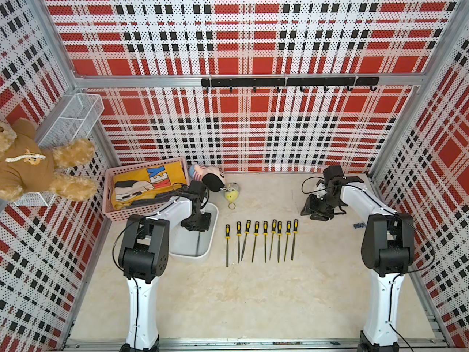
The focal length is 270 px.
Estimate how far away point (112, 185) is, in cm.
112.3
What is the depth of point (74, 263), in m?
0.931
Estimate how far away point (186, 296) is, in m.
0.884
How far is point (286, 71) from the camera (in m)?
0.916
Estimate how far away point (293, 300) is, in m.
0.872
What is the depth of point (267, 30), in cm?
81.5
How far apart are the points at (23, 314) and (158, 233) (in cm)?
47.1
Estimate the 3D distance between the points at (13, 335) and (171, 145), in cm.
81.3
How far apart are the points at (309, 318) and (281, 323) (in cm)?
9.6
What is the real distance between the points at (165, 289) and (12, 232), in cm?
45.6
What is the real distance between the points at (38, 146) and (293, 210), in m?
0.883
